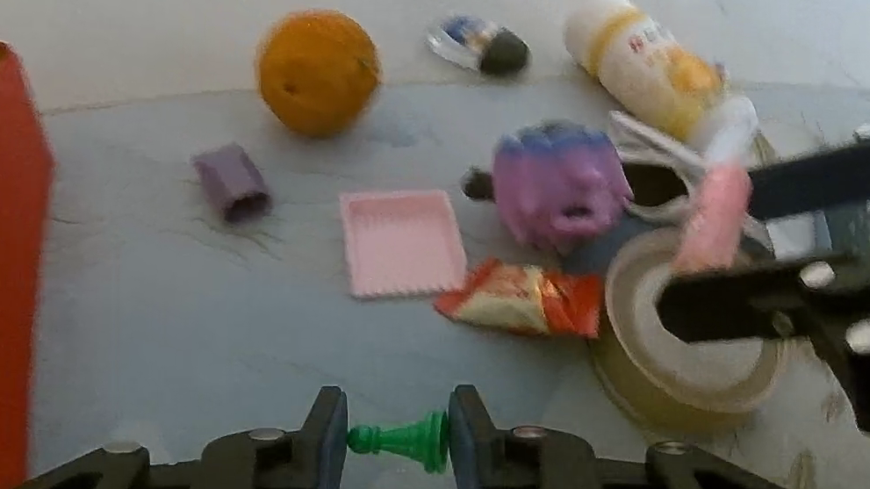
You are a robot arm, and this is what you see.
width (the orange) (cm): 5
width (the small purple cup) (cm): 2
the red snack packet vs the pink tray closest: red snack packet
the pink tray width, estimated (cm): 4
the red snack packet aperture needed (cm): 2
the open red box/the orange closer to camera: open red box
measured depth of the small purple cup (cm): 25
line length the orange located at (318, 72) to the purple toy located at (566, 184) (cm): 11
